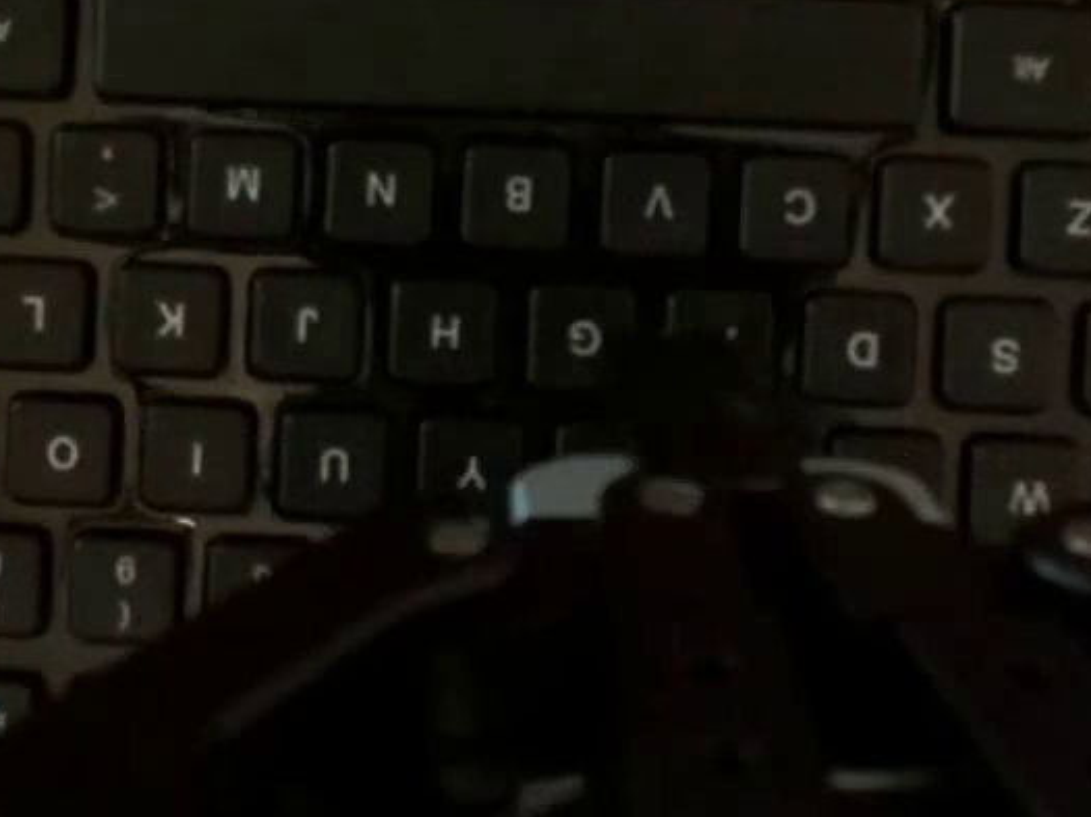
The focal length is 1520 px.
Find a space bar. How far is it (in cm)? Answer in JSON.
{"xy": [700, 59], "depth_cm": 20.6}
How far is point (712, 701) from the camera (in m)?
0.094
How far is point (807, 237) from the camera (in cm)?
20.6
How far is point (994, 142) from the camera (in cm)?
20.8
